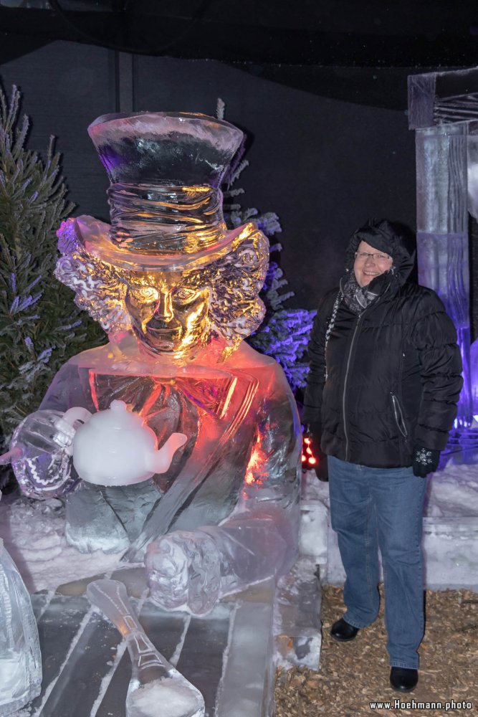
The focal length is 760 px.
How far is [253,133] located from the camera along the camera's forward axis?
5168 millimetres

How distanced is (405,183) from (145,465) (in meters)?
3.61

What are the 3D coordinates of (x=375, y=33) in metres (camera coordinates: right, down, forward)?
(0.85, -2.01, 4.73)

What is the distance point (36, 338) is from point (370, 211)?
8.28 ft

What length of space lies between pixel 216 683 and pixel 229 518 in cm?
68

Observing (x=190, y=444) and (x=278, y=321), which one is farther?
(x=278, y=321)

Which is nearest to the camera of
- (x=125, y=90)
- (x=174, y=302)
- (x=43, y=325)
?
(x=174, y=302)

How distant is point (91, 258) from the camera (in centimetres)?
250

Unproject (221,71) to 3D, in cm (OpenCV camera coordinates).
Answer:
(-11, -190, 505)

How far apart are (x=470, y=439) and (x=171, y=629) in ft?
8.89

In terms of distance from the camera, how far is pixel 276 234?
536cm

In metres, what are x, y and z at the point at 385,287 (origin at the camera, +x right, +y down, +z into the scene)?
(0.51, -0.25, 2.67)

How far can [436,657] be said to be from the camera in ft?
10.5

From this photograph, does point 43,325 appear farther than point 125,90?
No

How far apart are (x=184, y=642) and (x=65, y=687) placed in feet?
1.11

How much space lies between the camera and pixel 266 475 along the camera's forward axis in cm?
249

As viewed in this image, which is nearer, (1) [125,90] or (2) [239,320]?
(2) [239,320]

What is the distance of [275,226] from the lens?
14.6 ft

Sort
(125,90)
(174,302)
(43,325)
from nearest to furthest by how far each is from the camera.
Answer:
(174,302) → (43,325) → (125,90)

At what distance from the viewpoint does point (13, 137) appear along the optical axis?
4824 mm

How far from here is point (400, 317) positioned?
2660 mm

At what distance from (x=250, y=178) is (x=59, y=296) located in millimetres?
1765

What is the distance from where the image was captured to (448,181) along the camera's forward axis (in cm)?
417
